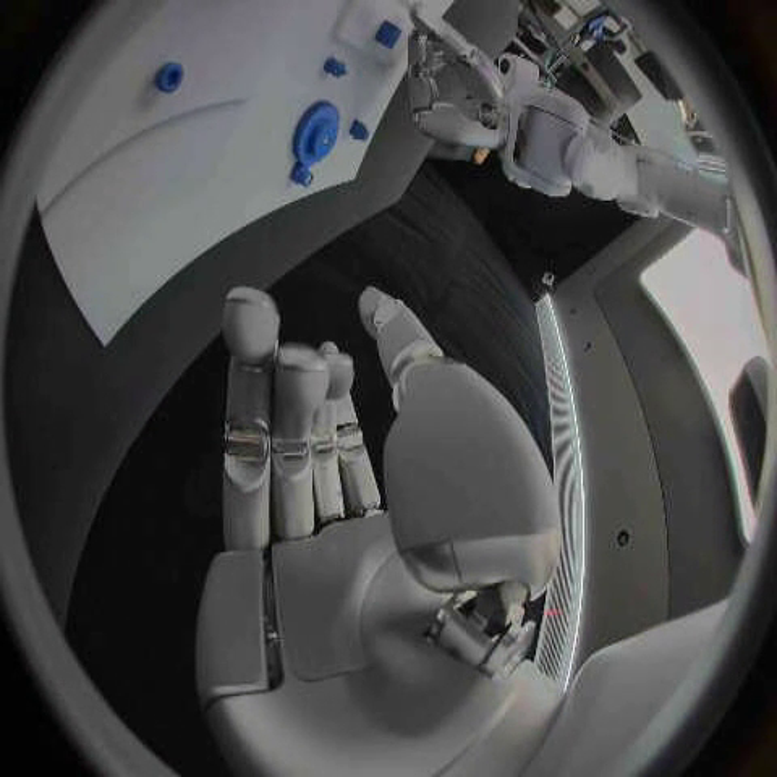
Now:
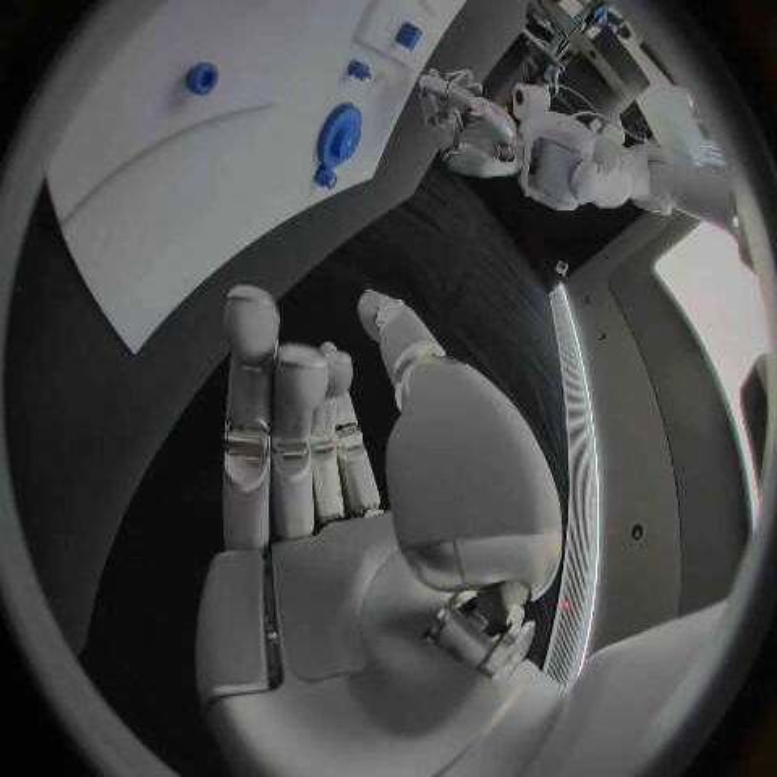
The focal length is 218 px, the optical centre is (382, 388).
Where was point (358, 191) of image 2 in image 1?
[339, 192]
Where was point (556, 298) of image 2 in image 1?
[542, 309]
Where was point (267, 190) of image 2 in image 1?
[240, 186]
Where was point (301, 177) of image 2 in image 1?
[277, 174]
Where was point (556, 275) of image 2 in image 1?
[542, 287]
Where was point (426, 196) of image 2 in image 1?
[412, 201]
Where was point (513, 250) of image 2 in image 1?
[501, 260]
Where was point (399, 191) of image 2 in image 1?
[384, 195]
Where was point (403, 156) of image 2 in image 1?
[389, 159]
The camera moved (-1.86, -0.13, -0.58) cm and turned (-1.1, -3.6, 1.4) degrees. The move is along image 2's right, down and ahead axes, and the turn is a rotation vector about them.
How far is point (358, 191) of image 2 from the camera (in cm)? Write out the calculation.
In image 1: (339, 192)
Lens distortion: too large to triangulate
Depth ≈ 32.5 cm
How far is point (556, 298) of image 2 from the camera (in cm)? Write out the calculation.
In image 1: (542, 309)
Lens distortion: too large to triangulate
Depth ≈ 210.9 cm
